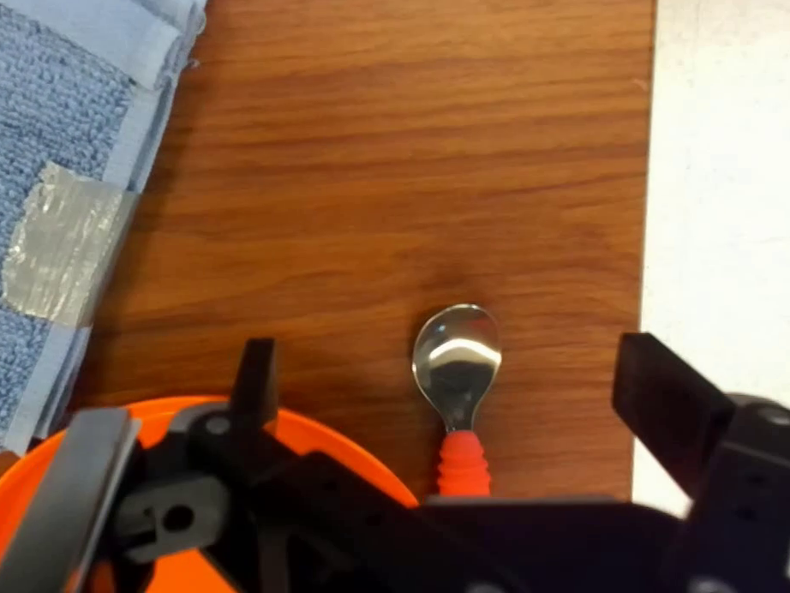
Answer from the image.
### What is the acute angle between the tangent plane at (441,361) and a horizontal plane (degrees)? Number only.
9

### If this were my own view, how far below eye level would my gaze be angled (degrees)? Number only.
72

